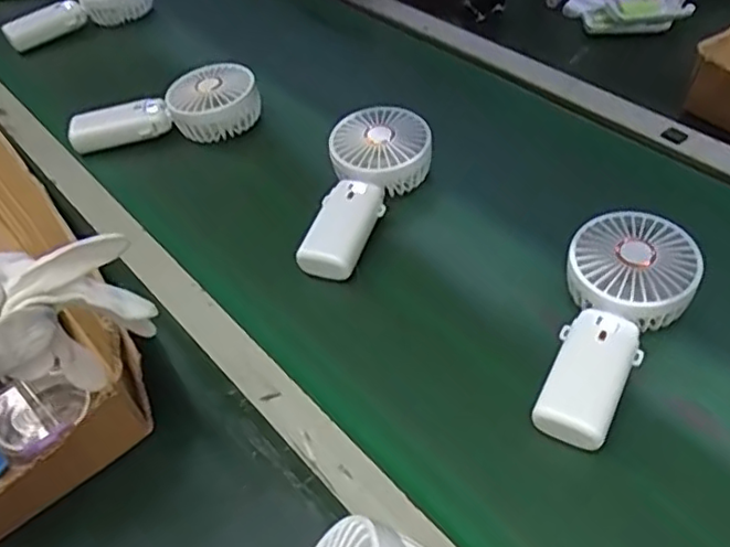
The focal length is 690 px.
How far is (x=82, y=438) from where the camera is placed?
0.391 meters

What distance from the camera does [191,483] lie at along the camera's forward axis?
413 mm

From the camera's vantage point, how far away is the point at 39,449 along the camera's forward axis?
0.381 m

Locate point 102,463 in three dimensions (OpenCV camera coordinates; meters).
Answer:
(-0.158, 0.114, 0.421)

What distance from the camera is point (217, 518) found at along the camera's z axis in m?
0.399

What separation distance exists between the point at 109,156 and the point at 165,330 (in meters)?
0.314

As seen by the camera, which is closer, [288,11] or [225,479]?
[225,479]

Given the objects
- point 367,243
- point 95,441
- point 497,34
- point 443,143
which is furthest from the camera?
point 497,34

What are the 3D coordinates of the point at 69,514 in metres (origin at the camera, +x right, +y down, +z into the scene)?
(-0.175, 0.143, 0.416)

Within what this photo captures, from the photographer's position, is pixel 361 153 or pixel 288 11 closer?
pixel 361 153

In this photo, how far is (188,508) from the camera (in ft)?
1.328

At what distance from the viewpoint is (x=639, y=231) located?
490 millimetres

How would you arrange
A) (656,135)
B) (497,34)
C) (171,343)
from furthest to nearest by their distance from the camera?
(497,34)
(656,135)
(171,343)

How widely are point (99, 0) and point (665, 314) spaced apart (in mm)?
774

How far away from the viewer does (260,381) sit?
0.458 m

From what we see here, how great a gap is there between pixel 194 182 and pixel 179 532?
1.414 feet

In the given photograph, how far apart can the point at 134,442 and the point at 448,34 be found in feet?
1.855

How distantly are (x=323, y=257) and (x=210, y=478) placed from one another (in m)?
0.190

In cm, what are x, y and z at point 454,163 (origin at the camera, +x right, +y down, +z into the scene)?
(8.7, -10.6, 66.5)

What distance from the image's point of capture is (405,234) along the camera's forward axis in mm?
571

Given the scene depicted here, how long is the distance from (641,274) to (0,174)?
1.945 feet

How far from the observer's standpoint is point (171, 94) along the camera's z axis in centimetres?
69.6
